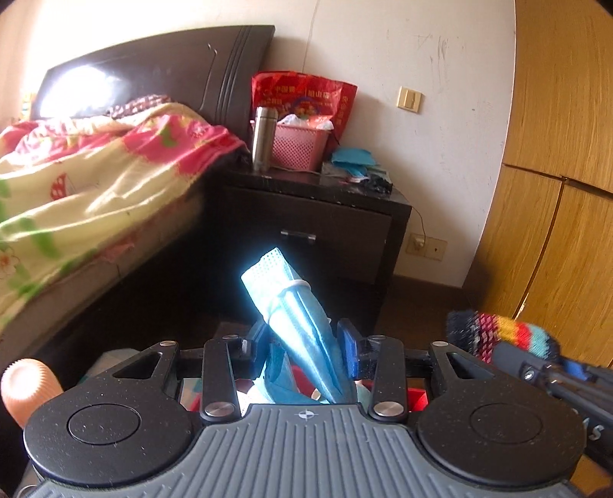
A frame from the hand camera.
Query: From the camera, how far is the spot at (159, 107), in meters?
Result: I'd estimate 0.758 m.
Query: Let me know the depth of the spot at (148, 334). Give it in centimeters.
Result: About 54.6 cm.
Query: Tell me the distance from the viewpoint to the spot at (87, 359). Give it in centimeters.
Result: 33.4 cm, roughly.
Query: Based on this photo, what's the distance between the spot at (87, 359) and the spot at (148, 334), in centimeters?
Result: 21.2 cm
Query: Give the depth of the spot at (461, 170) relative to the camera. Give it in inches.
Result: The camera is 37.5 in from the spot at (461, 170).
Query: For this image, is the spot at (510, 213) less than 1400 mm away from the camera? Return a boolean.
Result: True
